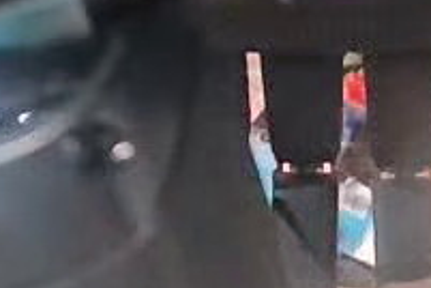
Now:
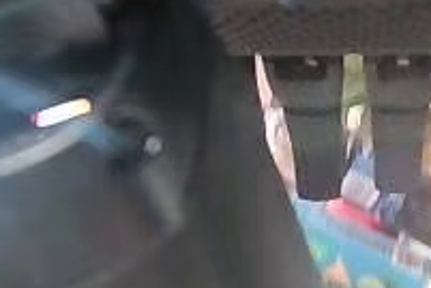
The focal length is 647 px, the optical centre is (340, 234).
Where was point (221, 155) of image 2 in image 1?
on the gripper
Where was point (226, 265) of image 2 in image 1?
on the gripper
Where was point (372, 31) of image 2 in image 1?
on the gripper
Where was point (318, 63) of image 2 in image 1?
on the gripper
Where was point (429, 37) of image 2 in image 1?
on the gripper
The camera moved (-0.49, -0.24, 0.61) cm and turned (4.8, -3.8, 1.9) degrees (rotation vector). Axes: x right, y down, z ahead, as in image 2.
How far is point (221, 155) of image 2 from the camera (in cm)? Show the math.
Match in image 1: it moves with the camera, so can't triangulate
Depth by eye ≈ 6.0 cm
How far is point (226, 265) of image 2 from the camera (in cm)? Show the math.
Match in image 1: it moves with the camera, so can't triangulate
Depth by eye ≈ 6.2 cm
